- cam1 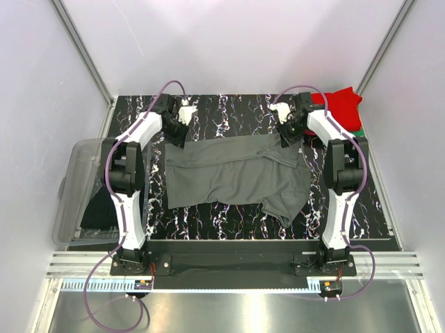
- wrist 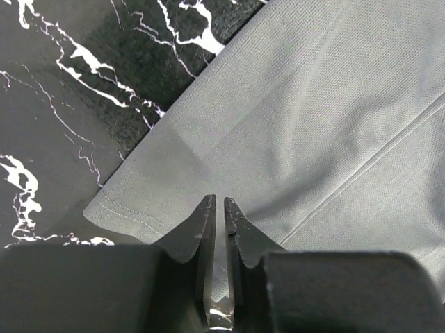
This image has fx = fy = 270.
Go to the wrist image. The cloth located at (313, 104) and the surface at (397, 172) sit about 9.0 centimetres from each other.
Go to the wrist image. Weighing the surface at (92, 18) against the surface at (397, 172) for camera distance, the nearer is the surface at (92, 18).
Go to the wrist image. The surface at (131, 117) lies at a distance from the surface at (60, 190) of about 7.3 centimetres.
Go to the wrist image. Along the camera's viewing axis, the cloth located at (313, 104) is 17.7 centimetres out.
